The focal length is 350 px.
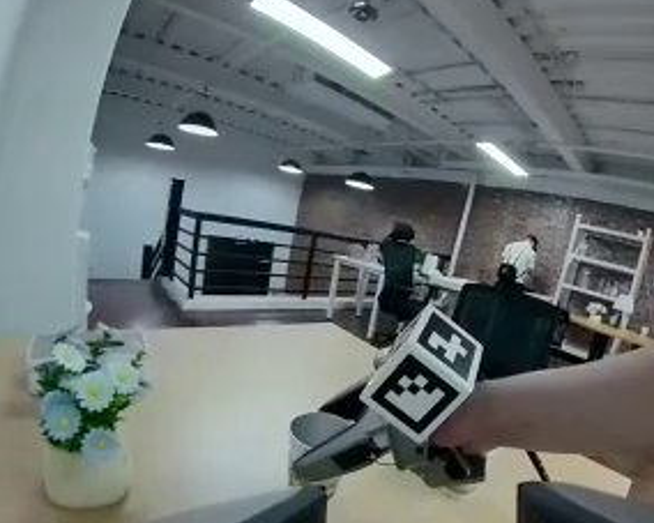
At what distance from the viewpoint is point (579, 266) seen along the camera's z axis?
3.810 meters

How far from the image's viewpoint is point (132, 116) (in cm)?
530.0

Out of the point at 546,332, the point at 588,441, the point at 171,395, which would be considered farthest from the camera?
the point at 546,332

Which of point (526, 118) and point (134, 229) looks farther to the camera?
point (134, 229)

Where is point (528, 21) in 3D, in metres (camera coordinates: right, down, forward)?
(1.404, -1.882, 2.116)

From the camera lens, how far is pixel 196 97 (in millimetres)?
5565

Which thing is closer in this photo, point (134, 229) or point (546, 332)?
point (546, 332)

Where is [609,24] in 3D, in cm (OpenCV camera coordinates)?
(181.8, -174.9, 170.3)

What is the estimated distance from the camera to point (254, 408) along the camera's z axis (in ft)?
1.982

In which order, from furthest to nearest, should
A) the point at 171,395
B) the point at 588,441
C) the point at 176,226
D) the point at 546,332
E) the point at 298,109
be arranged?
1. the point at 298,109
2. the point at 176,226
3. the point at 546,332
4. the point at 171,395
5. the point at 588,441

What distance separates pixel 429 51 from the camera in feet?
9.843

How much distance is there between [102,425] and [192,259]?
3.314 meters

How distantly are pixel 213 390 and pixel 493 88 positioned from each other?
3812 mm

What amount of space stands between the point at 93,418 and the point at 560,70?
3639 mm

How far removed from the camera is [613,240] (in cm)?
354.0

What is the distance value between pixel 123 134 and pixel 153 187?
957 millimetres

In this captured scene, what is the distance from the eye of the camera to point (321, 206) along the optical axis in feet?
20.108

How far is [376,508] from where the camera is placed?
38.9cm

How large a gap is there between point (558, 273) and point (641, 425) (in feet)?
15.564

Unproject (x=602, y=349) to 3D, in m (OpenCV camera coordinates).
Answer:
(2.723, 0.833, 2.707)

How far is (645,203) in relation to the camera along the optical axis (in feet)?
10.633

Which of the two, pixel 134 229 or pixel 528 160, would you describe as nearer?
pixel 528 160

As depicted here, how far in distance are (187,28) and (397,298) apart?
374.8cm
